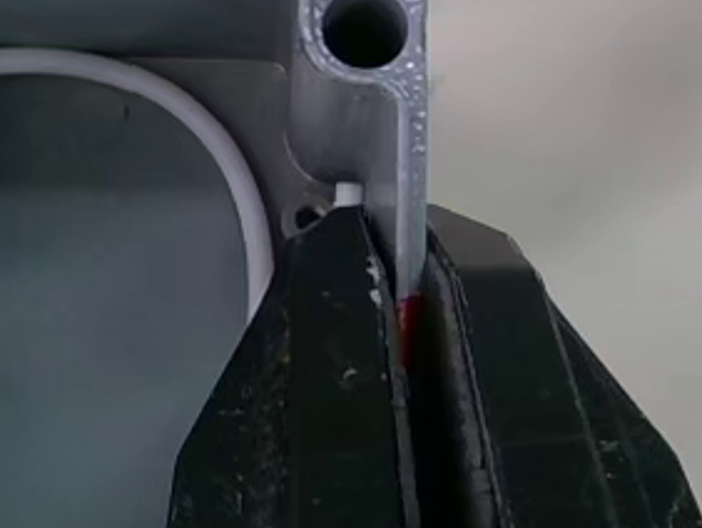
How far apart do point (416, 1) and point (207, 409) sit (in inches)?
1.51

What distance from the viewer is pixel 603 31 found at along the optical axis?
0.136 m

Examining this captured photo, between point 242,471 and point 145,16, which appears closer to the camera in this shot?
point 242,471

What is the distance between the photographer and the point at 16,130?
0.371ft

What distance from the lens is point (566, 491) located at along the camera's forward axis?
0.207 feet

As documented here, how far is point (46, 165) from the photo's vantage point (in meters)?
0.113

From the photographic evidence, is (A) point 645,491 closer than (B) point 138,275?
Yes

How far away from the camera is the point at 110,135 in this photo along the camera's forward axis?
0.114 m

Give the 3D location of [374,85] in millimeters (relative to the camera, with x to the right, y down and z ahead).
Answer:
(2, -15, 83)

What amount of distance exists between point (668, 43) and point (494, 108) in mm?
28

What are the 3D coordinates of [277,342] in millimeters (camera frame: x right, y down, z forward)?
(-5, 6, 73)

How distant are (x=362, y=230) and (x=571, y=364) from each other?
0.078 feet

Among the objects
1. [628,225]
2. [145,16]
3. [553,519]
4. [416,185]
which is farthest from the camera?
[628,225]

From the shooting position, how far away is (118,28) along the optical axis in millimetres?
109

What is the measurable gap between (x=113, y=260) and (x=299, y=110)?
0.102 feet

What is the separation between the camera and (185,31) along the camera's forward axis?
0.109 meters

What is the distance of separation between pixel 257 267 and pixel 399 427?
46mm

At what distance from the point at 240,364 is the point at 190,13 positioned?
0.158 feet

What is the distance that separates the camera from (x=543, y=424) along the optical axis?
67mm

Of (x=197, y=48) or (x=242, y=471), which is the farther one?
(x=197, y=48)

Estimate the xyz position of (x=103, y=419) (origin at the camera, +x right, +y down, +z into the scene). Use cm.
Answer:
(-2.8, 1.7, 11.1)

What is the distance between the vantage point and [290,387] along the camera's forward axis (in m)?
0.068

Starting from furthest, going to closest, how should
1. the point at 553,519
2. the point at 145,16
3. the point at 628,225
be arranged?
the point at 628,225, the point at 145,16, the point at 553,519
